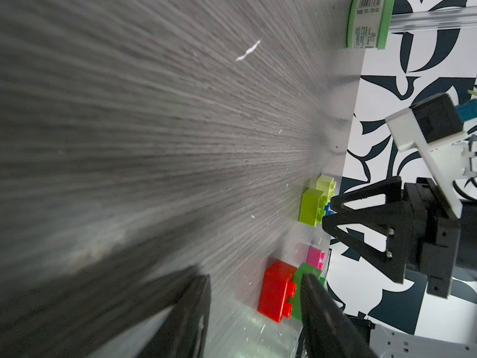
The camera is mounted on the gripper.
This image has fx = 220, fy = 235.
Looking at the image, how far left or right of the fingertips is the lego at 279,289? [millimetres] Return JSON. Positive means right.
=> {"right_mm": 21}
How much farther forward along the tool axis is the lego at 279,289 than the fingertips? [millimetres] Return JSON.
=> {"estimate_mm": 46}
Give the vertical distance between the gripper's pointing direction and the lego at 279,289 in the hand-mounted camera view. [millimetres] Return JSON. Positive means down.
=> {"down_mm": 66}
